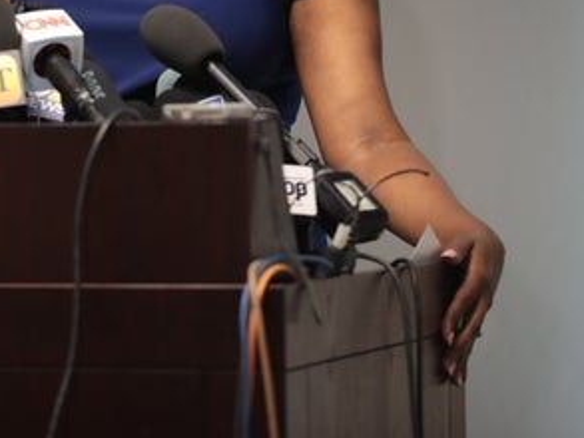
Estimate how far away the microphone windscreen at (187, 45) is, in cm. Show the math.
Edges: (148, 10), (206, 69)
Actual size parallel to the image plane ≈ 6.5 cm
Apparent size = √((206 − 148)² + (69 − 10)²) = 83 px
Focal length ≈ 4110 px
Distance from the camera = focal length × actual size ÷ apparent size = 4110 × 6.5 ÷ 83 = 321.9 cm
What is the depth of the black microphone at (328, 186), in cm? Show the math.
Edges: (141, 20), (362, 245)
Actual size parallel to the image plane ≈ 24.9 cm
Apparent size = √((362 − 141)² + (245 − 20)²) = 315 px
Distance from the camera = focal length × actual size ÷ apparent size = 4110 × 24.9 ÷ 315 = 324.9 cm
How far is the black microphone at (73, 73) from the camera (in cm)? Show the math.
Edges: (29, 107), (133, 107)
Actual size parallel to the image plane ≈ 8.1 cm
Apparent size = 133 − 29 = 104 px
Distance from the camera = focal length × actual size ÷ apparent size = 4110 × 8.1 ÷ 104 = 320.1 cm
